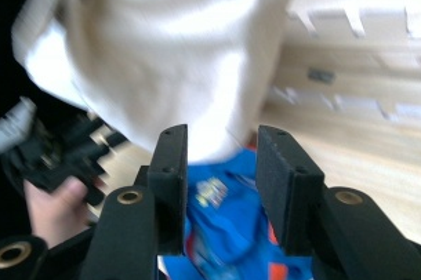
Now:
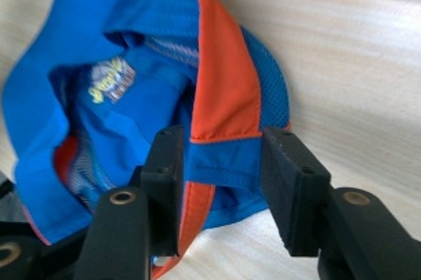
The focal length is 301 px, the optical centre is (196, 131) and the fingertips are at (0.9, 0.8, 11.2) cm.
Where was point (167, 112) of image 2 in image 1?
[253, 220]
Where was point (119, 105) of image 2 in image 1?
[220, 211]
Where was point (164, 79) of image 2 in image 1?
[251, 200]
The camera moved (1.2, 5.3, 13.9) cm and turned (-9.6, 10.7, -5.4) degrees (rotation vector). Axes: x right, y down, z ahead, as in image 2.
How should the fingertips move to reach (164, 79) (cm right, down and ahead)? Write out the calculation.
Same point in image 1: (251, 200)
Lens distortion: small
Corrected for the turn = (251, 200) rotated by (9.6, -10.7, 5.4) degrees = (189, 150)
Parallax in y = 150 - 79 = 71 px
Pixels from centre = 150 - 131 = 19 px
Depth = (focal length × move down - pixels from centre × move ahead) / parallax = (301 × 5.3 - 19 × 13.9) / 71 = (1595.3 - 264.1) / 71 = 1331.2 / 71 = 18.7 cm
Right of the camera = (x - centre x) × depth / focal length = (164 - 196) × 18.7 / 301 = -2.0 cm
Down from the camera = (y - centre y) × depth / focal length = (79 - 131) × 18.7 / 301 = -3.2 cm
Offset = (right, down, depth) - fingertips = (-2.0, -3.2, 18.7) - (0.9, 0.8, 11.2) = (-2.9, -4.0, 7.5) cm
Between the fingers? no
